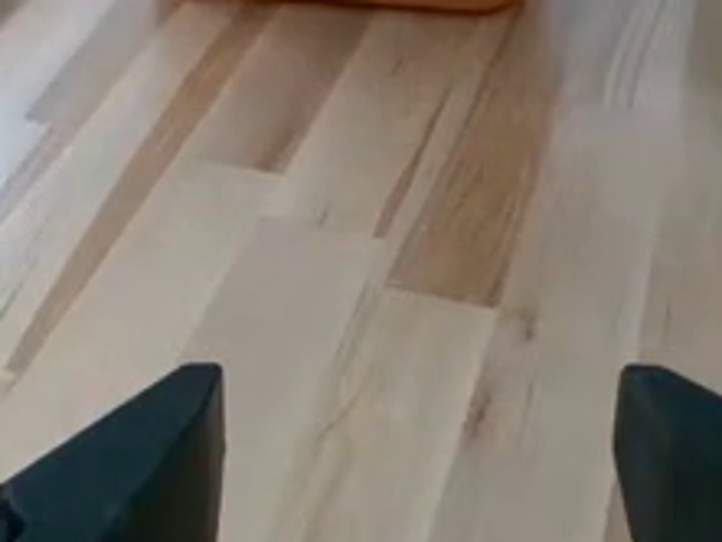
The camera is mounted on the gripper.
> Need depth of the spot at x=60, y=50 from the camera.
roughly 45.2 cm
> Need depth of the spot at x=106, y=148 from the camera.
roughly 40.2 cm
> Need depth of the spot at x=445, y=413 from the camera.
roughly 30.9 cm
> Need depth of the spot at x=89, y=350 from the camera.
roughly 33.0 cm
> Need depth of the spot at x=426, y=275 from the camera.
roughly 34.8 cm
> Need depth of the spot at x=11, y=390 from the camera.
roughly 32.0 cm
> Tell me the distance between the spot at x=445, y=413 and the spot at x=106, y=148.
roughly 17.7 cm
